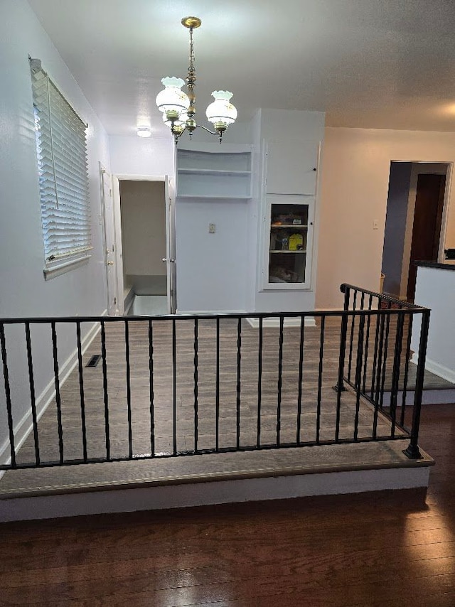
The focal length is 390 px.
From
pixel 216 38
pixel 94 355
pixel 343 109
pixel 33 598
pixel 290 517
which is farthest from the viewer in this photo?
pixel 343 109

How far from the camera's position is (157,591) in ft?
4.98

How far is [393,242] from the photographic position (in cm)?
710

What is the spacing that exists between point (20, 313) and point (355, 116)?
4.38m

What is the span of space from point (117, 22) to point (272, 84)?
162 centimetres

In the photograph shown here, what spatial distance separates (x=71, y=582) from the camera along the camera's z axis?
1.54 meters

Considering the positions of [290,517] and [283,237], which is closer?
[290,517]

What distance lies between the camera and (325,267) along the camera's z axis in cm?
557

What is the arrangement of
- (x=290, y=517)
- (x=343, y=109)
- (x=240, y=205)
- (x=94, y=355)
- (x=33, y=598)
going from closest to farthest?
1. (x=33, y=598)
2. (x=290, y=517)
3. (x=94, y=355)
4. (x=343, y=109)
5. (x=240, y=205)

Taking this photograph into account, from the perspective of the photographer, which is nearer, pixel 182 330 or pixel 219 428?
pixel 219 428

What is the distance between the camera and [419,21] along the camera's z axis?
2551mm

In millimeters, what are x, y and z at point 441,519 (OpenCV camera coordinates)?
(1059, 1066, 1930)

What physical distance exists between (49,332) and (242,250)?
123 inches

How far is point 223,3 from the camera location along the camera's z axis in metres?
2.37

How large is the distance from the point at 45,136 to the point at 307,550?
295 centimetres

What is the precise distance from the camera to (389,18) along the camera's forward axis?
2.53m

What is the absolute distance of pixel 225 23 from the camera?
2.59 m

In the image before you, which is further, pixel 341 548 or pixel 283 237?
pixel 283 237

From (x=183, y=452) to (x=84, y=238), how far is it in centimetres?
269

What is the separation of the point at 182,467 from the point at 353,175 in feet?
15.5

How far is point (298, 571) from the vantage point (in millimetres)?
1617

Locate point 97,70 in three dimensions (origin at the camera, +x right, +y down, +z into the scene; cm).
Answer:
(-114, -204, 342)

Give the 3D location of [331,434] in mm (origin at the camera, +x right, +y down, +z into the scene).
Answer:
(624, 786, 2340)
